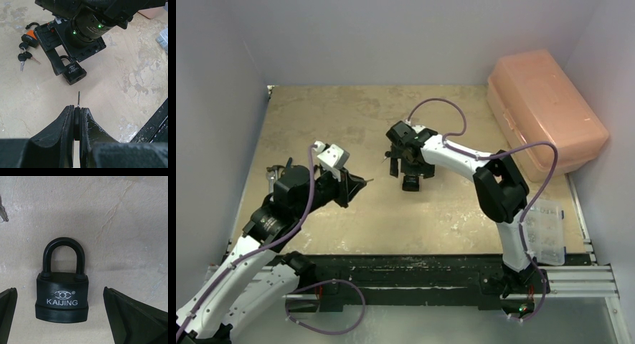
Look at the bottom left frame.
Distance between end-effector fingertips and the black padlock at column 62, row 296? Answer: 1.1cm.
